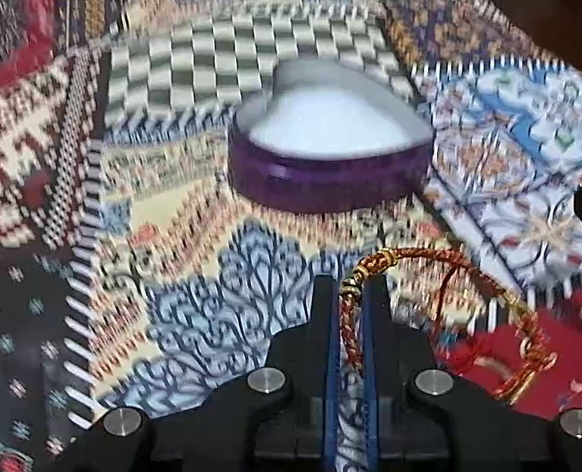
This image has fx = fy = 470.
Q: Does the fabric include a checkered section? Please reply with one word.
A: Yes
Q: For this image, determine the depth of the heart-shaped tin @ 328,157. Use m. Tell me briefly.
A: It's 0.200 m away.
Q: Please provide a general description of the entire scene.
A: A purple-sided, heart-shaped container with a pale interior rests on a fabric covered in many different patterns. In front of it, a red and gold braided cord forms a loop close to the dark jaws of a gripper. The fabric displays checks, stripes, floral motifs and branching designs in several colours.
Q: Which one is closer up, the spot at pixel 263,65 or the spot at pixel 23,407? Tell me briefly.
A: Looks like the spot at pixel 23,407.
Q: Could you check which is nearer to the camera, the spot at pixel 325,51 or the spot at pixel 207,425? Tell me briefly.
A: The closer one is the spot at pixel 207,425.
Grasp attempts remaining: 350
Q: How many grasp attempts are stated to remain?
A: 350 grasp attempts
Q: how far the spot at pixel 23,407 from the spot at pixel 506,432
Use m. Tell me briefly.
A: ~0.169 m
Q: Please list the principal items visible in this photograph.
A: An open container, a braided cord loop, patterned fabric and gripper jaws.
